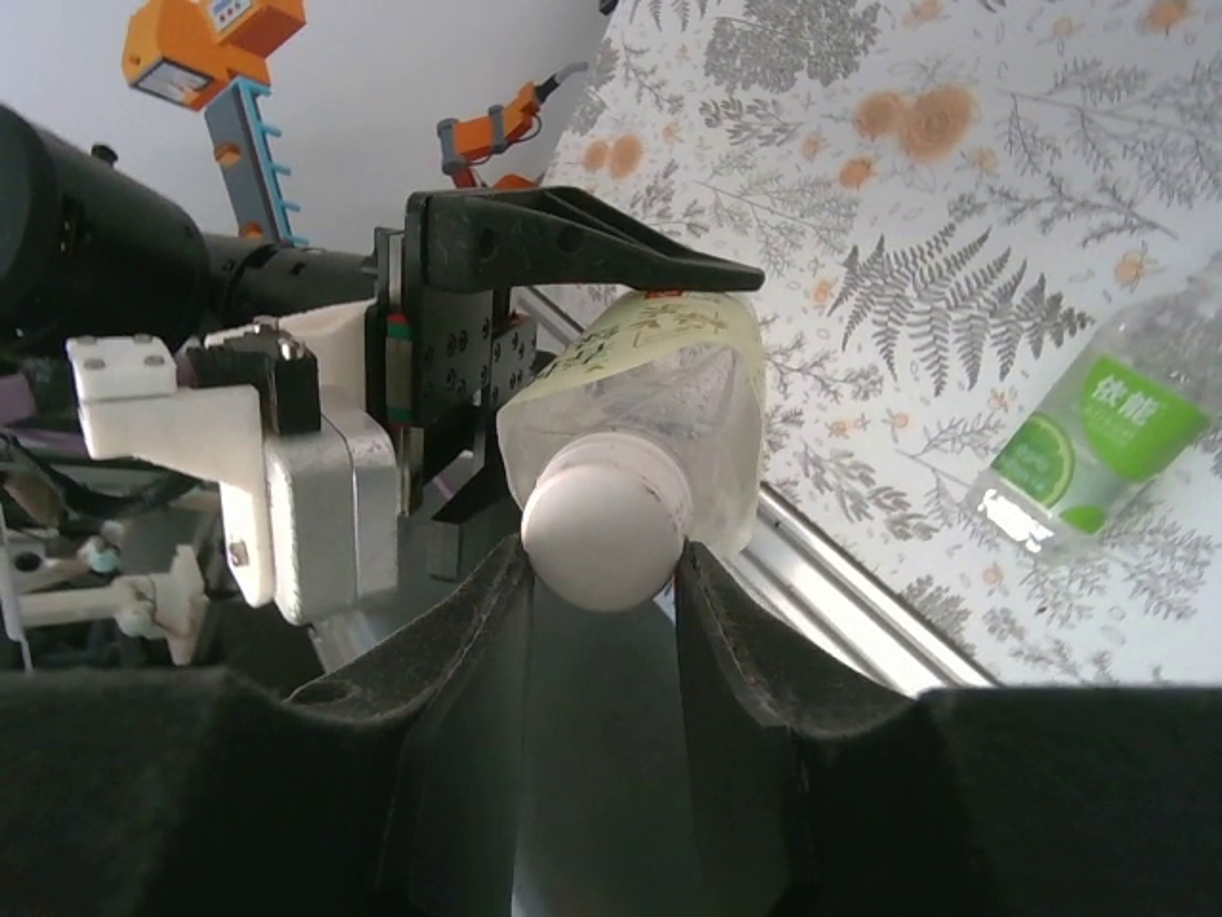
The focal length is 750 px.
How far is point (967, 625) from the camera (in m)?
0.431
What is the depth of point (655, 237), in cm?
25.6
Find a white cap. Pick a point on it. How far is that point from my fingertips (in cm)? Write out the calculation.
Where the fingertips would meet: pixel (605, 552), depth ~ 14.9 cm
White cap: pixel (608, 507), depth ~ 13.7 cm
Forward = object depth - fingertip depth = 13.7 - 14.9 = -1.2 cm
Right of the fingertips ~ 0.1 cm
Down from the fingertips ~ -1.0 cm
Straight-line distance = sqrt(forward**2 + right**2 + down**2) = sqrt((-1.2)**2 + 0.1**2 + (-1.0)**2) = 1.6 cm
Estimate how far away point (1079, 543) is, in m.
0.394
